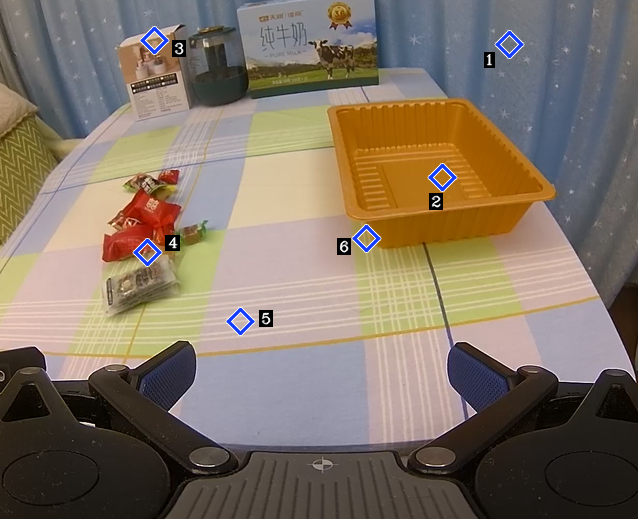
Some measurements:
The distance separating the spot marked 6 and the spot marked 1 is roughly 29.3 inches.
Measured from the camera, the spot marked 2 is 19.2 inches away.
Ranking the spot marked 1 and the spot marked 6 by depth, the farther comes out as the spot marked 1.
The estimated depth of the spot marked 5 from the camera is 13.8 inches.
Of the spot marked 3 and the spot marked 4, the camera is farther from the spot marked 3.
